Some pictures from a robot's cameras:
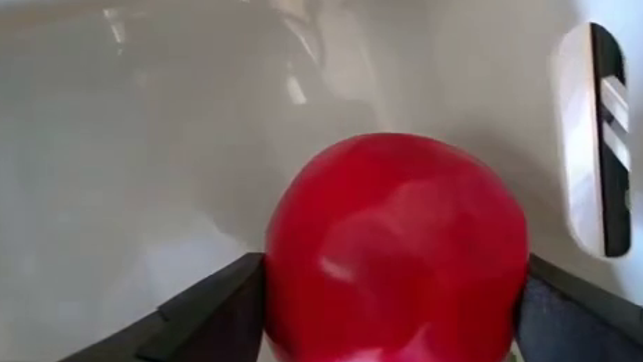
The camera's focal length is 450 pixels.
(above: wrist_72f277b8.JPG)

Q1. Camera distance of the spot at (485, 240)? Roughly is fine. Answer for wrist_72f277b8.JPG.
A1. 89 millimetres.

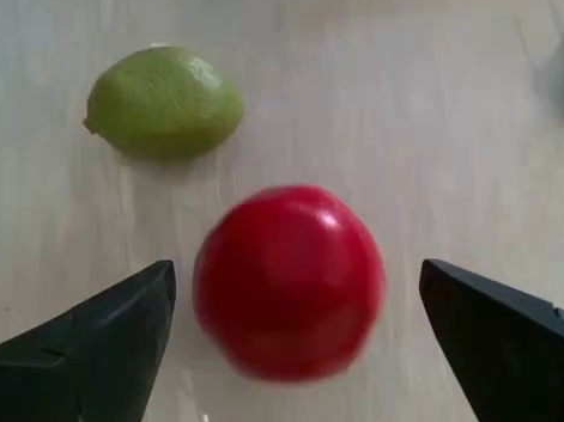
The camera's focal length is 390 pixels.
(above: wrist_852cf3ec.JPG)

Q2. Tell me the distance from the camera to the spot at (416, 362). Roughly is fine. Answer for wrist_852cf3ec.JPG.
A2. 176 millimetres.

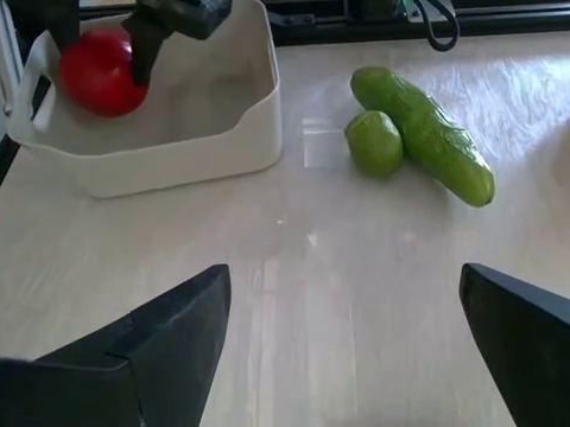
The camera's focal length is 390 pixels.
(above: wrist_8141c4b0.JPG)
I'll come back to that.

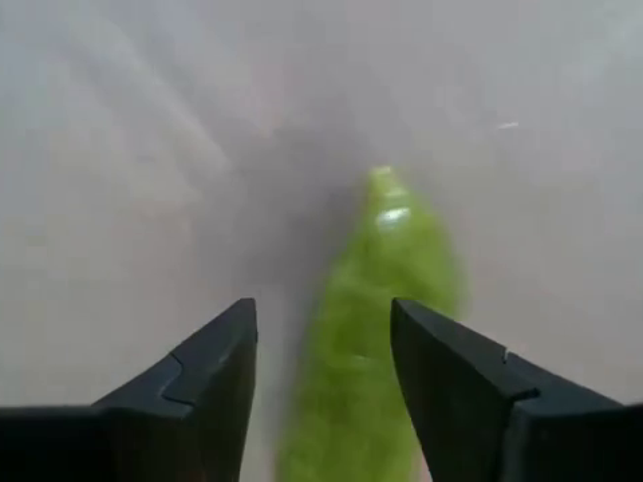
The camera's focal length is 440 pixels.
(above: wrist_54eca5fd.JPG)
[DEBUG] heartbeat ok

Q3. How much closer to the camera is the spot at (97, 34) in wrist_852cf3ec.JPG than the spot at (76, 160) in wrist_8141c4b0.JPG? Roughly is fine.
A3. 129 millimetres.

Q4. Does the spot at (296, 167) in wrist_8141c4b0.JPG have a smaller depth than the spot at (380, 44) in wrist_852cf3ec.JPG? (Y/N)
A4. N.

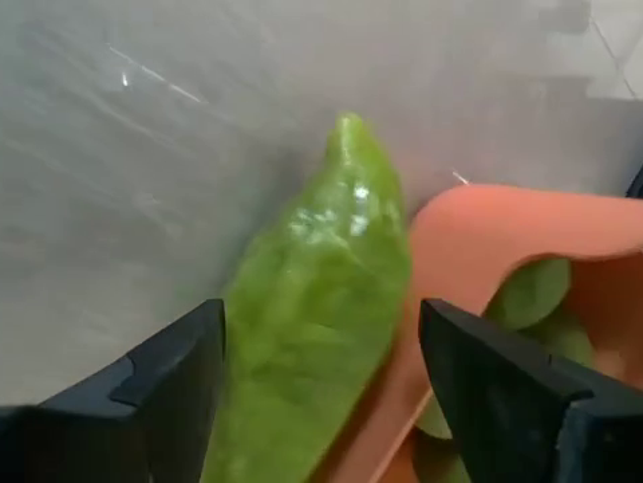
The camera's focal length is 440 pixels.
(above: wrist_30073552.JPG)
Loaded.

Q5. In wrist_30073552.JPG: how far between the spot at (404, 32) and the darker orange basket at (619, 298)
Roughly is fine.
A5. 146 millimetres.

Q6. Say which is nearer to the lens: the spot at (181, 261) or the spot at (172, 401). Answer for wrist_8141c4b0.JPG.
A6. The spot at (172, 401).

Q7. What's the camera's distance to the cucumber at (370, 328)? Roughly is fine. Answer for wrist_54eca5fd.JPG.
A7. 163 millimetres.

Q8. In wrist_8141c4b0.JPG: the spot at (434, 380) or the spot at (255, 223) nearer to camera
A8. The spot at (434, 380).

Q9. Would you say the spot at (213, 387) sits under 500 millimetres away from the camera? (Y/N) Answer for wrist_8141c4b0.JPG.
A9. Y.

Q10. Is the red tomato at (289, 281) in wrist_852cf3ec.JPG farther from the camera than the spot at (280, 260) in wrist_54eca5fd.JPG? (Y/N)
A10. N.

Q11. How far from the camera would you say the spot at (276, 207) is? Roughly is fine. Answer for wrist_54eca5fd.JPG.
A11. 167 millimetres.

